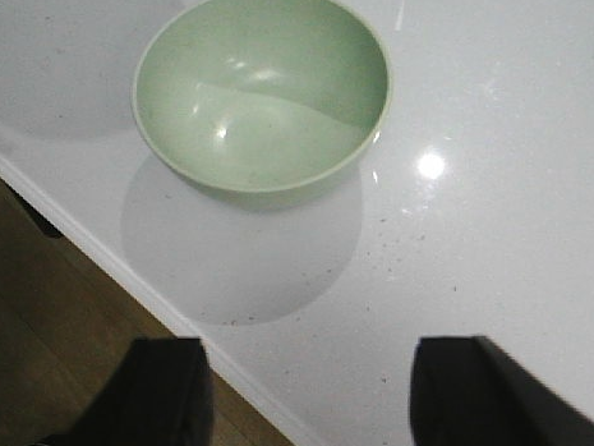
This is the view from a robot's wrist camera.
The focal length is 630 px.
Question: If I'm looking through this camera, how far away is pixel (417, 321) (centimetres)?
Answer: Its depth is about 31.9 cm.

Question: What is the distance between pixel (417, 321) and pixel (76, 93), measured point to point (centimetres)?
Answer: My estimate is 24.9 cm.

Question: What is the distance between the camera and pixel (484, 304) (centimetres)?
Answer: It's 32.2 cm away.

